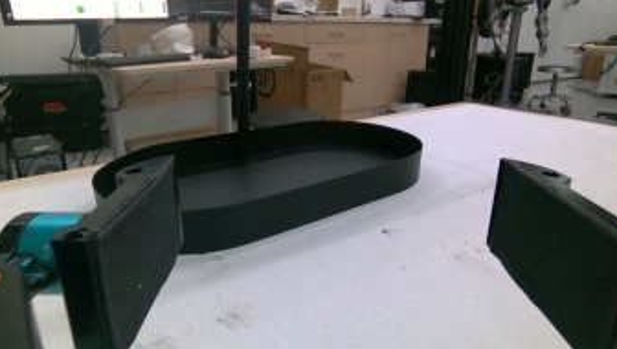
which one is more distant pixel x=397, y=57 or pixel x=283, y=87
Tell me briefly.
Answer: I'd go with pixel x=397, y=57.
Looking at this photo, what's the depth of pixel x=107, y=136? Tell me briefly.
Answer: 2.51 meters, roughly.
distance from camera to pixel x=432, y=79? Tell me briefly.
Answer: That's 3.08 meters.
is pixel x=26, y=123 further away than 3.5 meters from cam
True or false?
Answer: false
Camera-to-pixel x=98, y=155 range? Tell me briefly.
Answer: Roughly 2.47 meters from the viewpoint.
